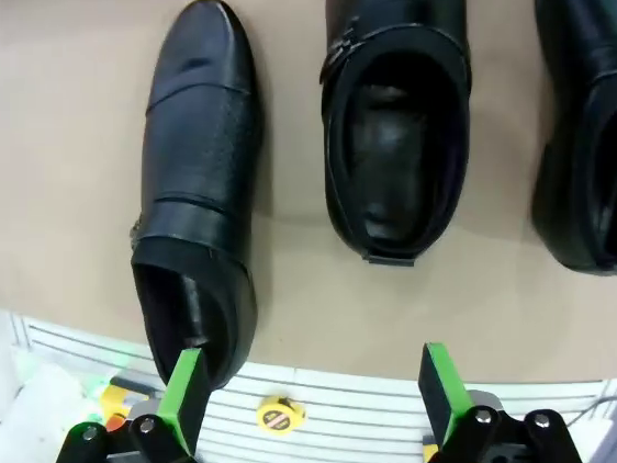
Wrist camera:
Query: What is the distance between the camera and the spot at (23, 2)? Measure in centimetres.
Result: 26.0
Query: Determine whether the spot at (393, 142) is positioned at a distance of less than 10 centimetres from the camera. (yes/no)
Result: No.
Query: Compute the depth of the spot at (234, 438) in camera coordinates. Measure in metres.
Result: 0.569
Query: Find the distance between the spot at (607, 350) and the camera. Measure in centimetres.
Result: 30.1
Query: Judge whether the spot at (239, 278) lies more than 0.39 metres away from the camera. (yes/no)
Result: No.
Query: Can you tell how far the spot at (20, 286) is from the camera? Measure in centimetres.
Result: 35.7
